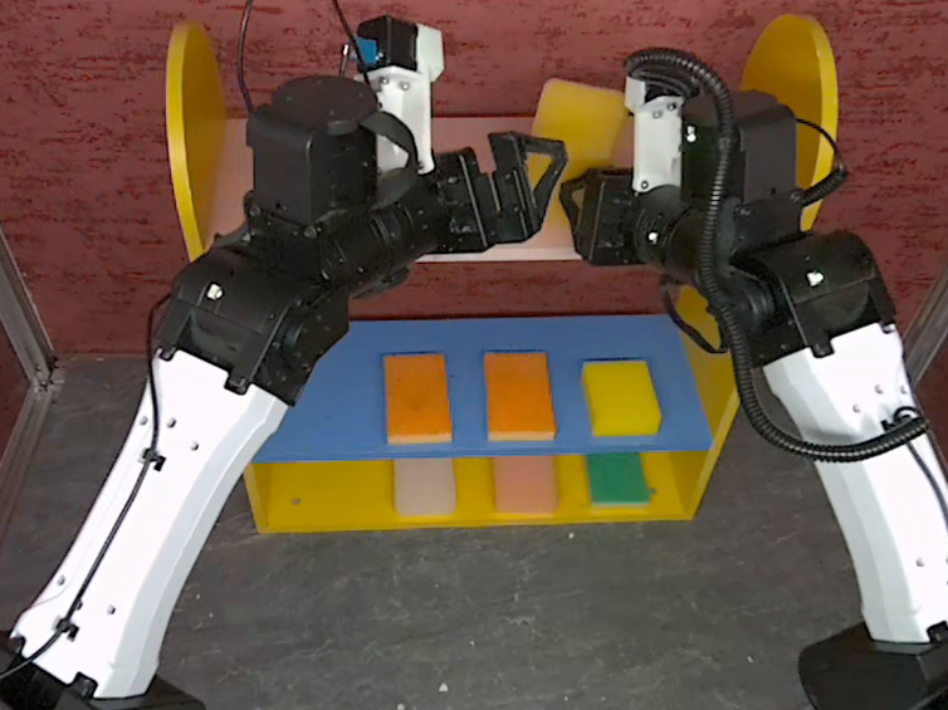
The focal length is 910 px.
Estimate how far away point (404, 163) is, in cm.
58.8
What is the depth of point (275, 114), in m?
0.47
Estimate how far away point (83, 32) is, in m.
0.92
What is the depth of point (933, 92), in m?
0.98
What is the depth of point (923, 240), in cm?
112.8
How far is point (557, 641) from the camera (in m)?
0.97
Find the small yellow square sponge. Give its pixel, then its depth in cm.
(616, 404), 97.1 cm
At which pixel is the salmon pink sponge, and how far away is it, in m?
(524, 484), 1.059 m
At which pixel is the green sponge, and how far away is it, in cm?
(616, 475), 107.9 cm
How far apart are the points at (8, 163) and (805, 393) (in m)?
0.92
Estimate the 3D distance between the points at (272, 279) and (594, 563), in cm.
65.8
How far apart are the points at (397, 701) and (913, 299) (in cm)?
85.9
